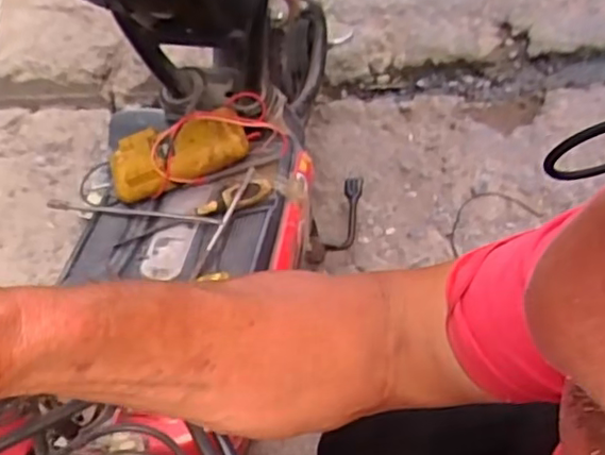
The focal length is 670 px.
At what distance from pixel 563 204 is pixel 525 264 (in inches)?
41.46

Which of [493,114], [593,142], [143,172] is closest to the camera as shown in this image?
[143,172]

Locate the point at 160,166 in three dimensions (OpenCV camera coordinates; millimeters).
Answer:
(-191, -82, 896)

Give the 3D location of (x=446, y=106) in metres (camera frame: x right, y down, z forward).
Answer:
(0.339, -0.285, 1.569)

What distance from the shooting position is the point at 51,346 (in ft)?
0.857

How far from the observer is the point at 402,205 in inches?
54.45

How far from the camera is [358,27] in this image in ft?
5.758

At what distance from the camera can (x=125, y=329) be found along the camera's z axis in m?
0.286

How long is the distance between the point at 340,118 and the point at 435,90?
0.845 ft

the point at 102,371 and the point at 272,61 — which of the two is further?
the point at 272,61

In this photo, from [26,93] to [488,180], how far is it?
125.5 centimetres

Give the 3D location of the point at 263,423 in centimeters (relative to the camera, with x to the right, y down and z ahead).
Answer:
(-2.0, 10.2, 34.5)

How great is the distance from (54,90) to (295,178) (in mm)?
1139

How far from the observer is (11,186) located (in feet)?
4.967

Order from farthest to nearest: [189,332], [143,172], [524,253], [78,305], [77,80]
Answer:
[77,80], [143,172], [524,253], [189,332], [78,305]

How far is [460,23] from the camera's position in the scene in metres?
1.752

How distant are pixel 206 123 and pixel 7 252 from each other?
2.353 feet

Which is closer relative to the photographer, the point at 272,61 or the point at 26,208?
the point at 272,61

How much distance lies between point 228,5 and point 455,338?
1.945ft

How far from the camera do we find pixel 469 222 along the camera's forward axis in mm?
1327

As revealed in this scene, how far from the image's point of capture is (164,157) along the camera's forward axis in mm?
907

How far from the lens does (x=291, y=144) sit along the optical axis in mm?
1000

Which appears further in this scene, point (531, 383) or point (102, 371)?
point (531, 383)
